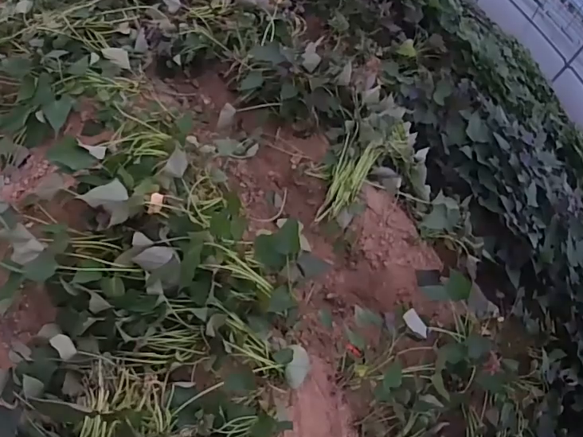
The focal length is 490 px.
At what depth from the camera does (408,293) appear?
45.85 inches

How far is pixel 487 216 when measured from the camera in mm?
1480

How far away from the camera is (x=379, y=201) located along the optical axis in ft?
4.125

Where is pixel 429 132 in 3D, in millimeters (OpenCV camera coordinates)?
(461, -274, 1530)

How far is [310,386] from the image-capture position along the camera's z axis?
2.847 feet

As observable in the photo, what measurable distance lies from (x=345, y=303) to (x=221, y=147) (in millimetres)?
468

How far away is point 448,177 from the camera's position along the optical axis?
1.515 meters

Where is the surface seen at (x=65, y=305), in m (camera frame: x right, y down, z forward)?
(-0.396, 0.155, 0.788)

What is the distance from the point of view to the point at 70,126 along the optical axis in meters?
0.955

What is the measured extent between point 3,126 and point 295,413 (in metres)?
0.829

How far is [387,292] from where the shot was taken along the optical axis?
116.2 centimetres

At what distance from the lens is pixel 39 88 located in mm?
868

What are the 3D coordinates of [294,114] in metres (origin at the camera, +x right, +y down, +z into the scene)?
(0.017, -0.263, 1.237)

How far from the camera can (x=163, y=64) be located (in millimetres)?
1293
